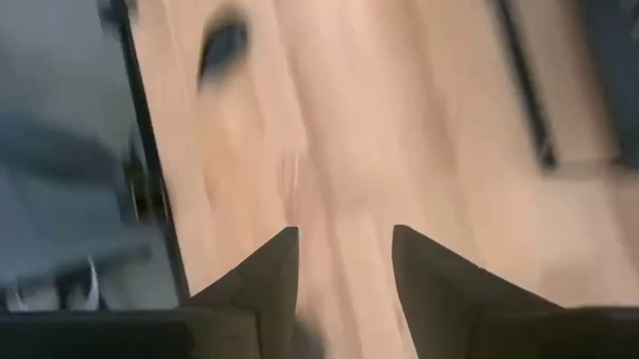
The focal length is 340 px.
**Question:** Give me the depth of the surface at x=272, y=58.
**Answer:** 15.0 inches

**Question:** The surface at x=558, y=137 vs the surface at x=281, y=158: is the first one farther from the camera? True or false?
**Answer:** False

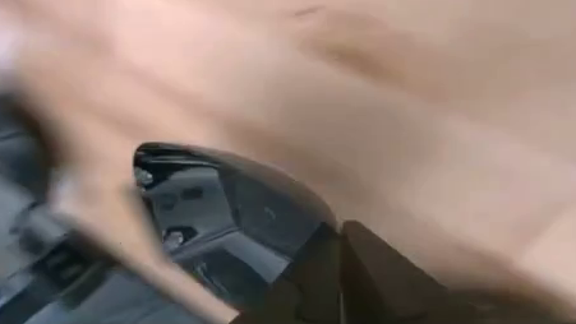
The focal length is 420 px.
**Question:** Give me the depth of the surface at x=494, y=117.
**Answer:** 4.6 inches

**Question:** The surface at x=78, y=181 vs the surface at x=32, y=82: is the first one farther from the camera? True or false?
**Answer:** True

